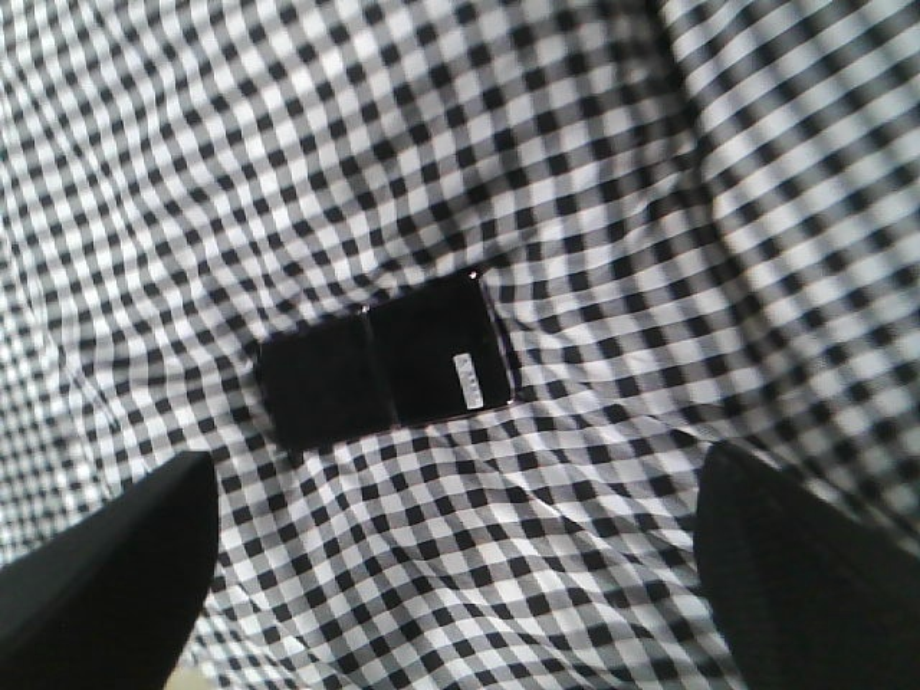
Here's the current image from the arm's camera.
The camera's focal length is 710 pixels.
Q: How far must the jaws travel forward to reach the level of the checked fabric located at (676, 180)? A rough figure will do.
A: 23 cm.
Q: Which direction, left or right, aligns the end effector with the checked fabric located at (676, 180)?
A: Right.
